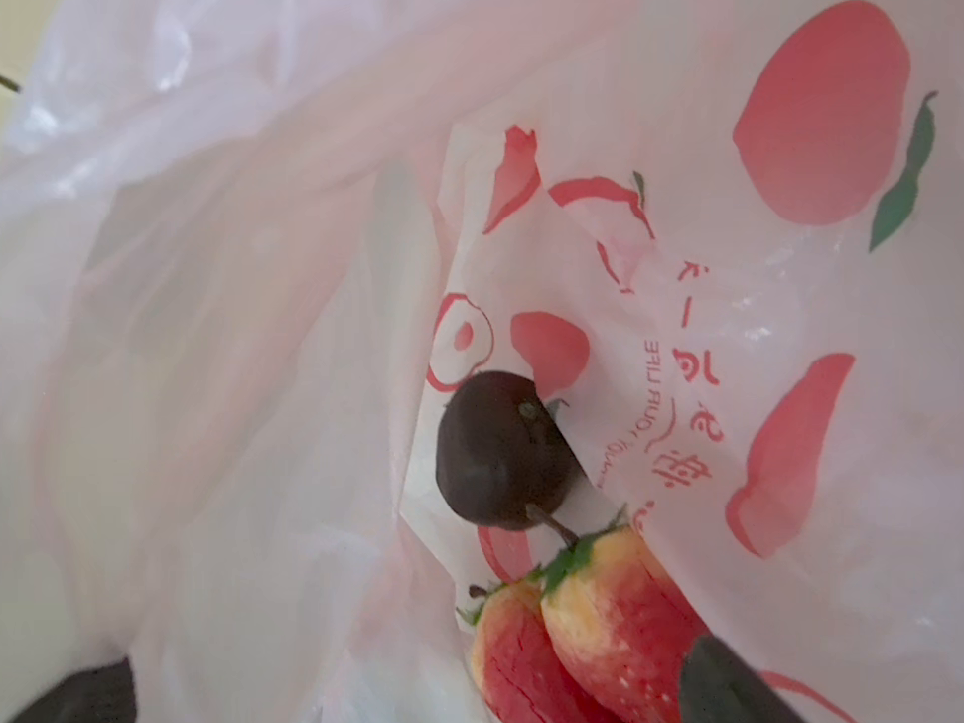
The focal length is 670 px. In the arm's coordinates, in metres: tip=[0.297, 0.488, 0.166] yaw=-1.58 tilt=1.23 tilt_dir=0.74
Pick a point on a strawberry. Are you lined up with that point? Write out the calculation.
Strawberry: pixel (545, 708)
Where the gripper would land if lowered straight down: (959, 600)
Offset right in the picture ~ -0.123 m
Offset up in the picture ~ -0.043 m
Picture right, in the arm's axes = (cos(yaw), sin(yaw)) = (cos(-1.58), sin(-1.58)) = (-0.009, -1.000)
Picture up, in the arm's axes = (-sin(yaw), cos(yaw)) = (1.000, -0.009)
Move = offset right * picture right + offset up * picture up = -0.123 * (-0.009, -1.000) + (-0.043) * (1.000, -0.009) = (-0.042, 0.123) m
Goal = tip + move = (0.297, 0.488) + (-0.042, 0.123) = (0.255, 0.611) m
Length of the move = sqrt((-0.042)**2 + 0.123**2) = 0.130 m
Lined up (within 0.02 m)? 0.130 >= 0.02, so no
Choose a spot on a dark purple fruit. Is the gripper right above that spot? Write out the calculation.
Dark purple fruit: pixel (505, 460)
Where the gripper would land if lowered straight down: (959, 600)
Offset right in the picture ~ -0.133 m
Offset up in the picture ~ 0.040 m
Picture right, in the arm's axes = (cos(yaw), sin(yaw)) = (cos(-1.58), sin(-1.58)) = (-0.009, -1.000)
Picture up, in the arm's axes = (-sin(yaw), cos(yaw)) = (1.000, -0.009)
Move = offset right * picture right + offset up * picture up = -0.133 * (-0.009, -1.000) + 0.040 * (1.000, -0.009) = (0.041, 0.133) m
Goal = tip + move = (0.297, 0.488) + (0.041, 0.133) = (0.338, 0.621) m
Length of the move = sqrt(0.041**2 + 0.133**2) = 0.139 m
Lined up (within 0.02 m)? 0.139 >= 0.02, so no
